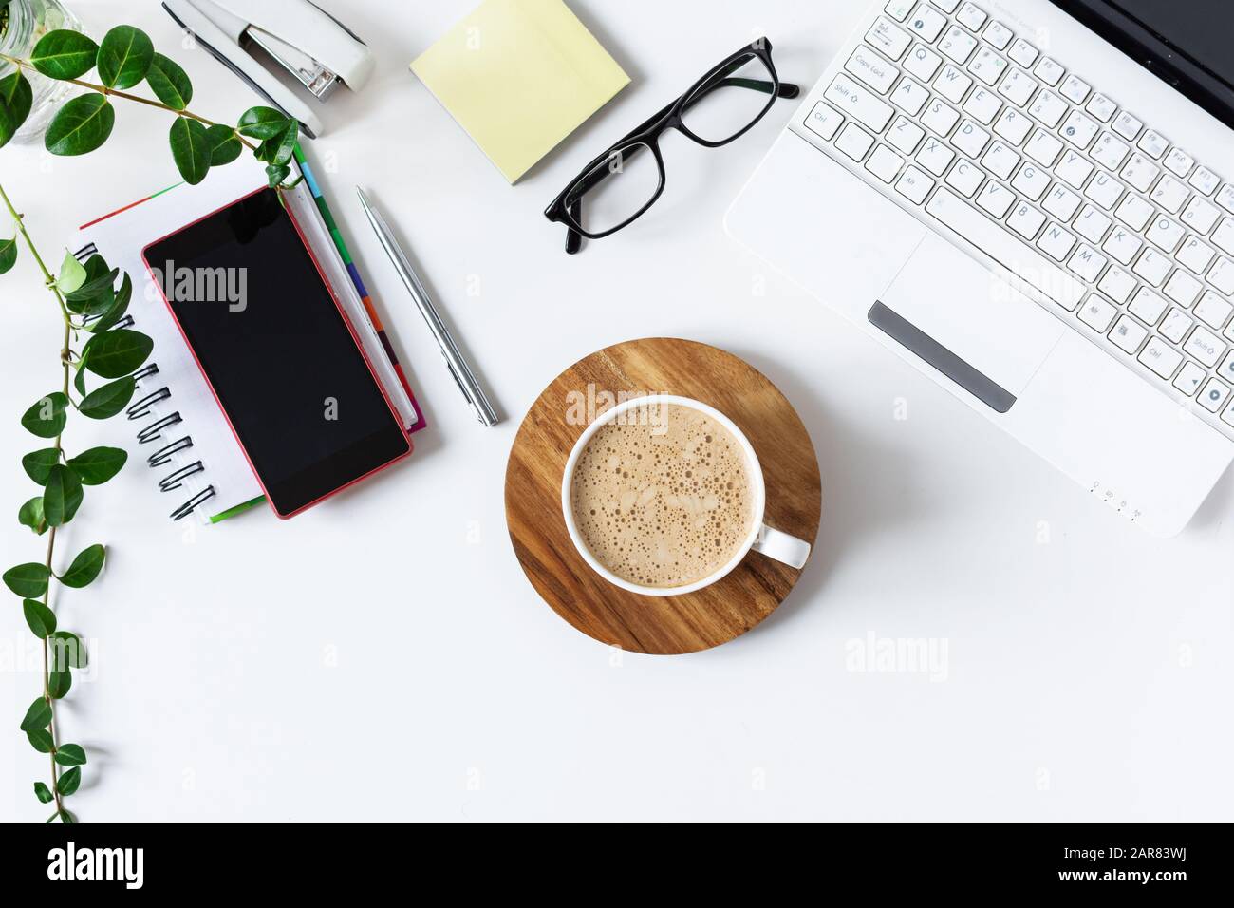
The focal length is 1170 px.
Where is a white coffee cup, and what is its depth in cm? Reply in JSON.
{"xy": [754, 479], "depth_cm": 51.7}
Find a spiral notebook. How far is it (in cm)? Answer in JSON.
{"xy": [174, 372], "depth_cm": 57.5}
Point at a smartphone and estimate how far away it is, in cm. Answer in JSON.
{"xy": [278, 352], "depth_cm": 56.6}
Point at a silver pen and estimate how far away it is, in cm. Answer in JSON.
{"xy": [430, 315], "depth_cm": 57.4}
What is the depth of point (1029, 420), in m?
0.544
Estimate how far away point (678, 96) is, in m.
0.581
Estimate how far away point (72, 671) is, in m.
0.593
